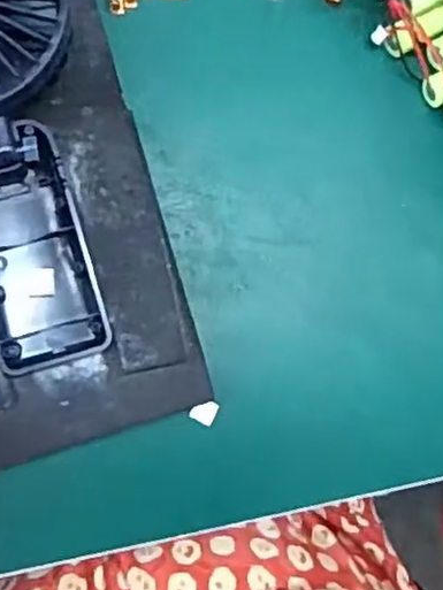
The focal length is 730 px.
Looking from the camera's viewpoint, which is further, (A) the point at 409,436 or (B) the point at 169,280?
(A) the point at 409,436

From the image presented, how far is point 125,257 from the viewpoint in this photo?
291mm

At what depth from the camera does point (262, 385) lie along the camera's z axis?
0.335 meters

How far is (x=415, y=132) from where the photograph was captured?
1.116ft

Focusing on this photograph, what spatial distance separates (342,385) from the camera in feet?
1.110

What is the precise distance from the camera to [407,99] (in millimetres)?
340

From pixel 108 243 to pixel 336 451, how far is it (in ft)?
0.467

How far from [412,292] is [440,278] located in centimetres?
1.5

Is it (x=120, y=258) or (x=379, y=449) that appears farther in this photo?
(x=379, y=449)

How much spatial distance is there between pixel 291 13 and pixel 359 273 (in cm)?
12.4

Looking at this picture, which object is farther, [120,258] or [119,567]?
[119,567]

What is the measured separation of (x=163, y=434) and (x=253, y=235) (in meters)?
0.099

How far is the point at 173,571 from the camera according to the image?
1.151 ft

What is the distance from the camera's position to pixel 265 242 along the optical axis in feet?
1.099

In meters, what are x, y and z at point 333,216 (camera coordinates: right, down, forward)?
(0.051, -0.036, 0.338)

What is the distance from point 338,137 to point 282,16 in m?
0.061

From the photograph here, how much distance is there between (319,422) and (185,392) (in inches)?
2.69

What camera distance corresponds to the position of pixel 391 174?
339mm

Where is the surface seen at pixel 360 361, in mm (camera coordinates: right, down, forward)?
(64, 31, 338)

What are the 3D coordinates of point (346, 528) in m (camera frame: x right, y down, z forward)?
(0.074, 0.138, 0.430)

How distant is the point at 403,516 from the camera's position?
1.165 m
